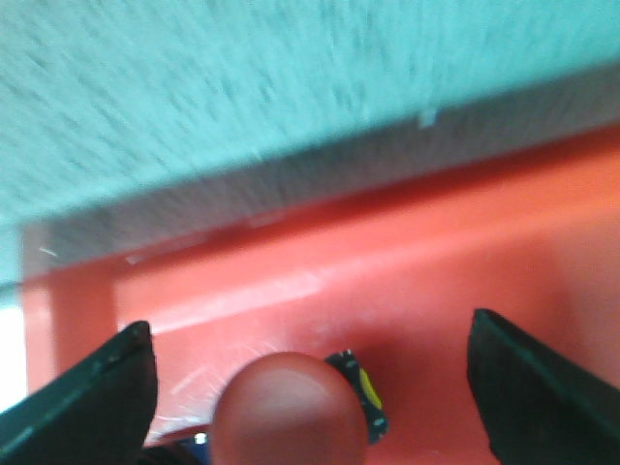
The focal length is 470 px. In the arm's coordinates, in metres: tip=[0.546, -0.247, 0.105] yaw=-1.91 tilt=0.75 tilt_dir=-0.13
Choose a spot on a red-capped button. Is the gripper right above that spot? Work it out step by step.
Red-capped button: pixel (281, 407)
Spot straight below the gripper: (316, 351)
Error right in the image ≈ -0.006 m
Error up in the image ≈ -0.013 m
Image right, in the arm's axes = (cos(yaw), sin(yaw)) = (cos(-1.91), sin(-1.91)) = (-0.333, -0.943)
Image up, in the arm's axes = (-sin(yaw), cos(yaw)) = (0.943, -0.333)
Move = error right · image right + error up · image up = -0.006 · (-0.333, -0.943) + (-0.013) · (0.943, -0.333) = (-0.010, 0.010) m
New position = tip + move = (0.546, -0.247) + (-0.010, 0.010) = (0.536, -0.237) m
Distance to move = √((-0.010)² + 0.010²) = 0.014 m
Lined up (within 0.02 m)? 0.014 < 0.02, so yes
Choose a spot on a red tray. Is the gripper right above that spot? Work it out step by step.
Red tray: pixel (437, 271)
Spot straight below the gripper: (316, 351)
Error right in the image ≈ 0.036 m
Error up in the image ≈ 0.033 m
Image right, in the arm's axes = (cos(yaw), sin(yaw)) = (cos(-1.91), sin(-1.91)) = (-0.333, -0.943)
Image up, in the arm's axes = (-sin(yaw), cos(yaw)) = (0.943, -0.333)
Move = error right · image right + error up · image up = 0.036 · (-0.333, -0.943) + 0.033 · (0.943, -0.333) = (0.019, -0.045) m
New position = tip + move = (0.546, -0.247) + (0.019, -0.045) = (0.565, -0.292) m
Distance to move = √(0.019² + (-0.045)²) = 0.049 m
Lined up (within 0.02 m)? 0.049 ≥ 0.02, so no
